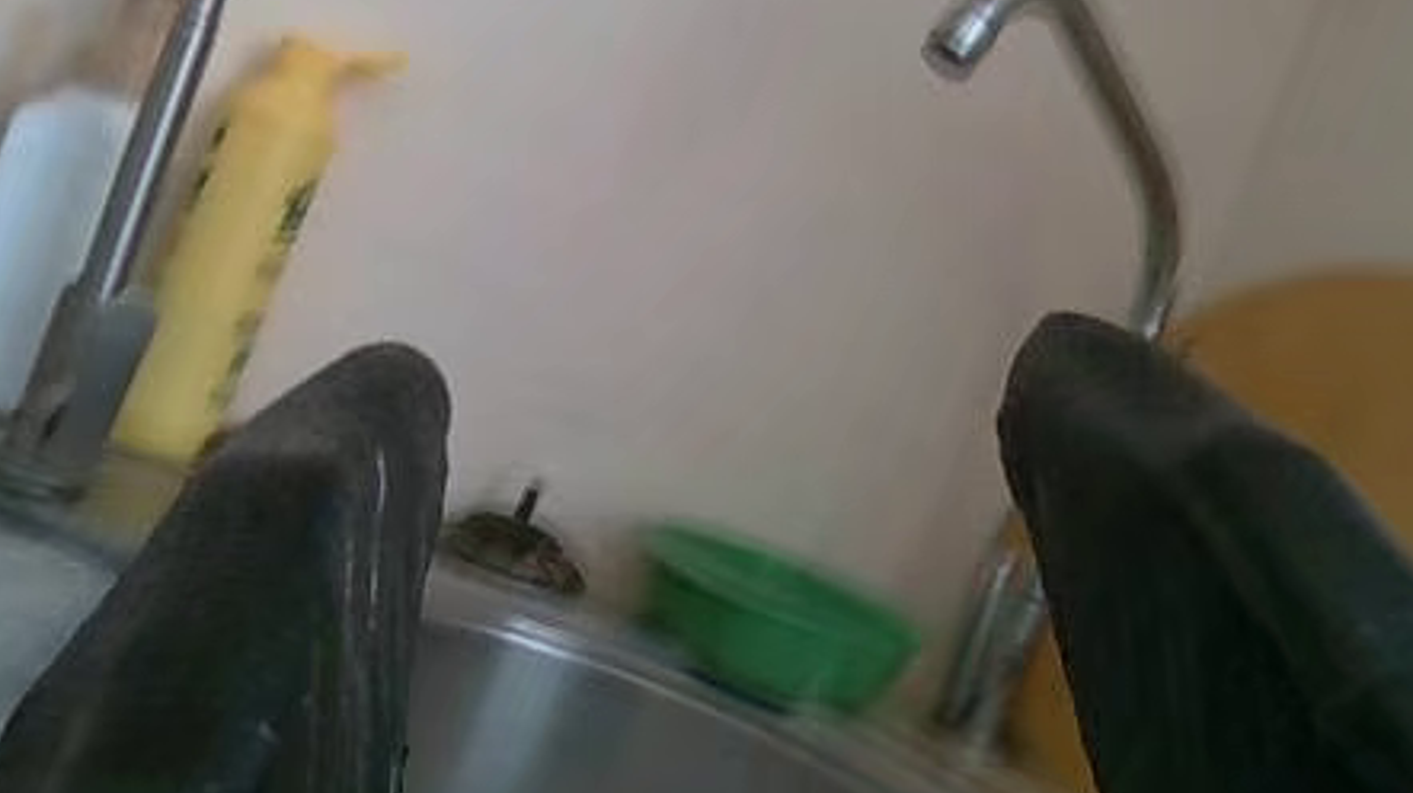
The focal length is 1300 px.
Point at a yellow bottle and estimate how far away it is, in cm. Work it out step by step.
Location: (228, 228)
Edge pixels: (181, 214), (284, 266)
Size in pixels = sqrt((284 - 181)^2 + (266 - 214)^2) = 115 px
True size ≈ 4.9 cm
Distance from the camera = focal length * true size / size in pixels = 1300 * 4.9 / 115 = 55.4 cm
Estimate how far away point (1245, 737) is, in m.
0.064
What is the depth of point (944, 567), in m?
0.758
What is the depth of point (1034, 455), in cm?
9.5
